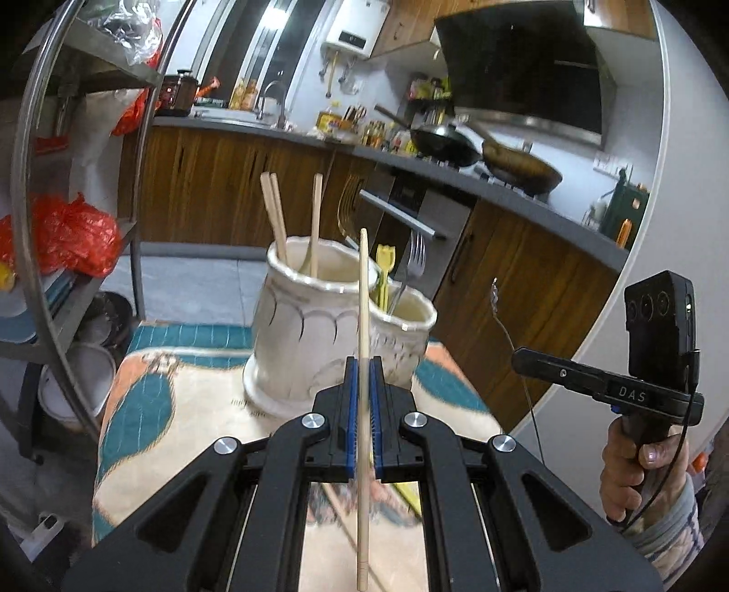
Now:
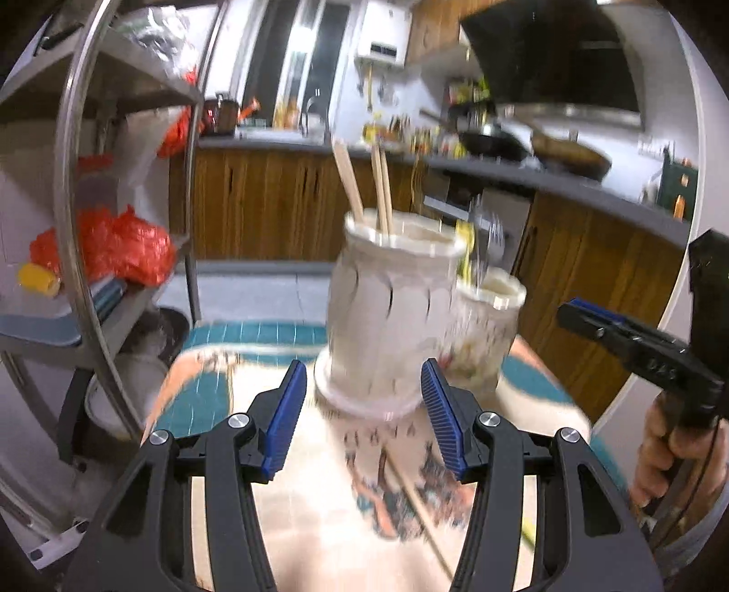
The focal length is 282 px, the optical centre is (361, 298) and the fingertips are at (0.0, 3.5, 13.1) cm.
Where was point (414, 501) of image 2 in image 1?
[329, 492]
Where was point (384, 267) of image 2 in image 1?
[297, 298]
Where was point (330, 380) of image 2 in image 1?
[256, 384]
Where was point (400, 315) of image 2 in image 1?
[311, 338]
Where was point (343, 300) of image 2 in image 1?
[265, 317]
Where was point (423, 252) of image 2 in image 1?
[331, 288]
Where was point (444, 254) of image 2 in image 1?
[351, 289]
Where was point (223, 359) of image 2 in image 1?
[164, 361]
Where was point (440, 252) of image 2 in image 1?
[347, 287]
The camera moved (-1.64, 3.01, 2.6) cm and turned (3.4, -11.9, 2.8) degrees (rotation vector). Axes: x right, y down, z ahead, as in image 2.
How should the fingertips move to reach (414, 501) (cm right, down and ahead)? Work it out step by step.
In image 1: (329, 492)
Lens distortion: large, but it has little effect on this depth
Without the rotation = (329, 492) rotated by (-3.4, 11.9, -2.8) degrees = (398, 518)
Shift in y = 518 − 501 = 17 px
Pixels from centre = 518 − 298 = 220 px
Depth = (focal length × move down − pixels from centre × move ahead) / shift = (282 × 3.01 − 220 × 2.6) / 17 = (848.82 − 572) / 17 = 276.82 / 17 = 16.3 cm
Right of the camera ≈ 3.9 cm
Down from the camera ≈ 14.7 cm
From the fingertips = (right, down, depth) − fingertips = (3.9, 14.7, 16.3) − (0.0, 3.5, 13.1) = (3.9, 11.2, 3.2) cm
Between the fingers? no
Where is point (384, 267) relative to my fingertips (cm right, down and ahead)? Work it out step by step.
In image 1: (297, 298)
Lens distortion: small
Without the rotation = (297, 298) rotated by (-3.4, 11.9, -2.8) degrees = (357, 316)
Shift in y = 316 − 267 = 49 px
Pixels from centre = 316 − 298 = 18 px
Depth = (focal length × move down − pixels from centre × move ahead) / shift = (282 × 3.01 − 18 × 2.6) / 49 = (848.82 − 46.8) / 49 = 802.02 / 49 = 16.4 cm
Right of the camera = (x − centre x) × depth / focal length = (384 − 361) × 16.4 / 282 = 1.3 cm
Down from the camera = (y − centre y) × depth / focal length = (267 − 298) × 16.4 / 282 = -1.8 cm
From the fingertips = (right, down, depth) − fingertips = (1.3, -1.8, 16.4) − (0.0, 3.5, 13.1) = (1.3, -5.3, 3.3) cm
Between the fingers? no
